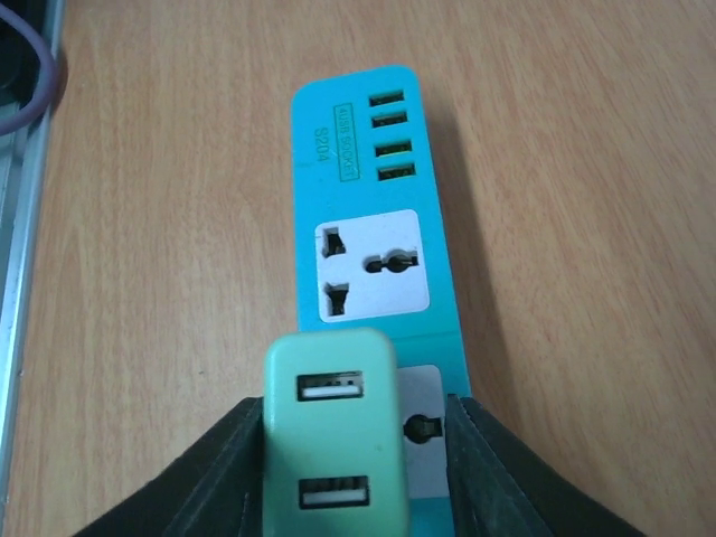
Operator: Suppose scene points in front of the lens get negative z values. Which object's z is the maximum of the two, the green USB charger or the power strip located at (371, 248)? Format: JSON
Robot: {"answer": "the green USB charger"}
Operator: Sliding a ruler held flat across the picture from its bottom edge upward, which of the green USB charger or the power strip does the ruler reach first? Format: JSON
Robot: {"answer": "the green USB charger"}
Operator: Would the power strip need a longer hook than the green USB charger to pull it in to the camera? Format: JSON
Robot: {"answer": "yes"}
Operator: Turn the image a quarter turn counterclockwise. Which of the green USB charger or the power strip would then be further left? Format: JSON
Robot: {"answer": "the power strip"}
